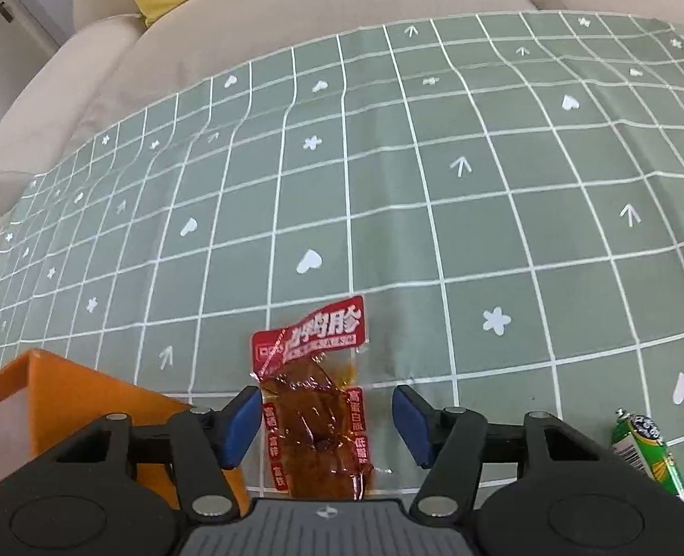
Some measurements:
If you measured from the camera, would the spot at pixel column 567, row 348 or the spot at pixel column 73, row 119 be closer?
A) the spot at pixel column 567, row 348
B) the spot at pixel column 73, row 119
A)
Is the spot at pixel column 271, row 197 nearer the camera than the spot at pixel column 547, row 217 is?
A) No
B) Yes
A)
Is the spot at pixel column 553, row 156 in front of the spot at pixel column 386, row 102, as seen from the camera?
A) No
B) Yes
B)
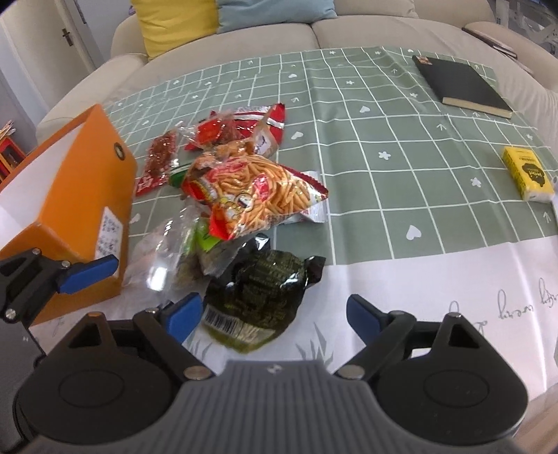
If you measured from the camera, would the spot at pixel column 369, row 38 or the spot at pixel column 451, row 224 be closer?
A) the spot at pixel column 369, row 38
B) the spot at pixel column 451, row 224
B)
Is the spot at pixel column 467, row 75 nearer the camera than the spot at pixel column 275, row 63 is?
A) No
B) Yes
B)
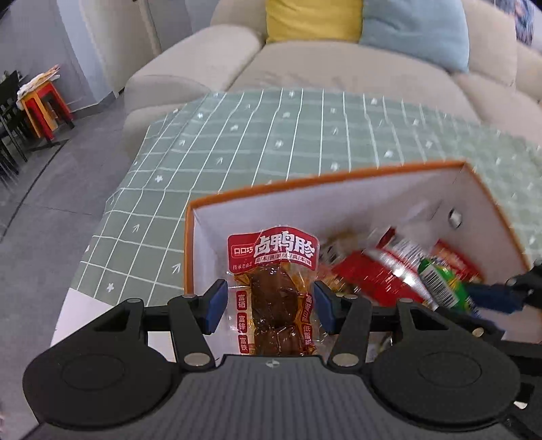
If you measured from the camera, would the spot at pixel column 416, row 154 or the spot at pixel column 417, row 191 be closer?
A) the spot at pixel column 416, row 154
B) the spot at pixel column 417, row 191
B)
Is the spot at pixel column 271, row 179 nearer the camera than the spot at pixel column 193, row 207 is?
A) No
B) Yes
A)
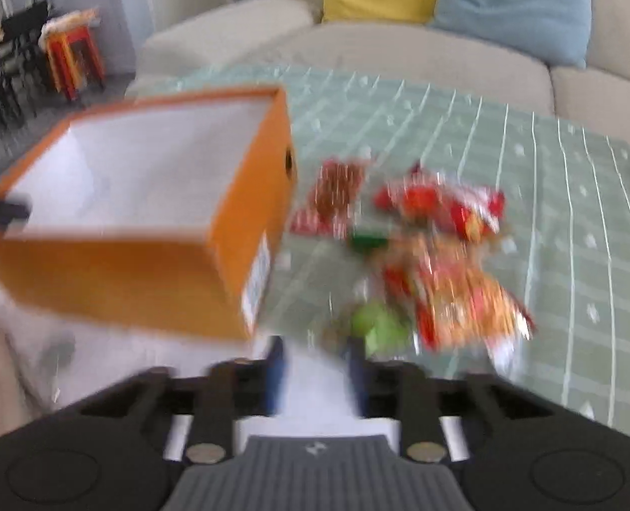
If you measured from the camera, would the spot at pixel column 620, row 351 or the spot at pixel column 543, row 53 be closer?
A) the spot at pixel column 543, row 53
B) the spot at pixel column 620, row 351
B)
Is the spot at pixel column 391, row 187 nearer the camera than the spot at pixel column 460, row 266 is?
A) Yes
B) No
B)
